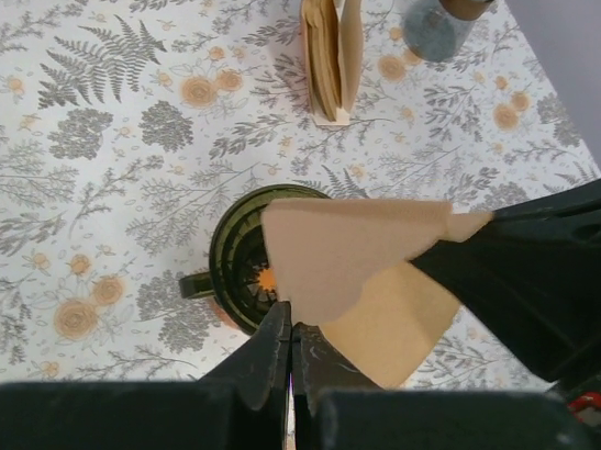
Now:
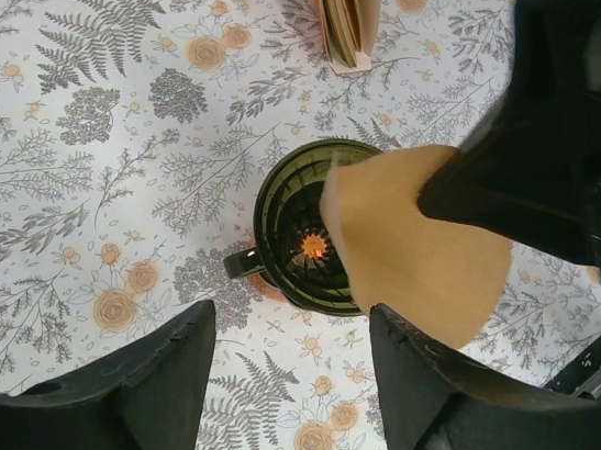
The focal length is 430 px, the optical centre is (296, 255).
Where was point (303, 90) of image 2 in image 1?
[284, 136]
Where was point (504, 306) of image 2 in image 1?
[450, 358]
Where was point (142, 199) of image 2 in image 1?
[118, 216]
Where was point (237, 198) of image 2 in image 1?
[210, 227]
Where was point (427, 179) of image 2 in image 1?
moved
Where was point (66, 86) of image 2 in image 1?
[63, 104]
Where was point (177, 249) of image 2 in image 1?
[145, 268]
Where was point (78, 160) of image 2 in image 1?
[63, 173]
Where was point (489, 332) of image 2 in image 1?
[433, 381]
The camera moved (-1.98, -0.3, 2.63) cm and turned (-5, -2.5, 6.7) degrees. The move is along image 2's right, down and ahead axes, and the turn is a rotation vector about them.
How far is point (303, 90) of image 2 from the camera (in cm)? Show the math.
Match in image 1: (284, 136)
Lens distortion: small
With the camera's turn undone = (284, 136) rotated by (5, 2.5, -6.7) degrees = (286, 96)
Disparity in x = 286 - 303 = -17 px
Pixels from centre = 286 - 296 = -10 px
Depth = (focal length × move right - pixels from centre × move ahead) / disparity = (430 × (-1.98) - (-10) × 2.63) / (-17) = (-851.4 - (-26.3)) / (-17) = -825.1 / (-17) = 48.5 cm
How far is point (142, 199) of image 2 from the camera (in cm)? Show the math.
Match in image 1: (118, 216)
Lens distortion: small
With the camera's turn undone = (118, 216) rotated by (5, 2.5, -6.7) degrees = (133, 199)
Disparity in x = 133 - 142 = -9 px, too small to triangulate
Depth ≈ 43.3 cm
